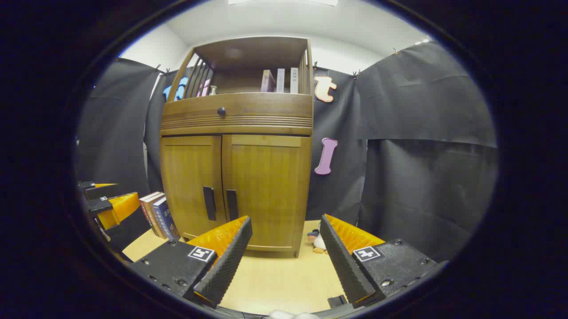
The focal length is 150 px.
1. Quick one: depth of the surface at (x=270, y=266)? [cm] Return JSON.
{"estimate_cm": 47.5}
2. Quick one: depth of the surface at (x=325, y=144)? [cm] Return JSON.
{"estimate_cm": 100.2}
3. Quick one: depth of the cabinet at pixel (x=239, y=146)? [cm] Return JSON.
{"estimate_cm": 41.4}
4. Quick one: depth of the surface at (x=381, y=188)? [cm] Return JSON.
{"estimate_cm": 77.5}
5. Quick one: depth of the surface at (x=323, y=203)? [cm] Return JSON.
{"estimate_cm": 106.9}
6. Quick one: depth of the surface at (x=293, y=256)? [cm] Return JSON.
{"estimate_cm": 56.2}
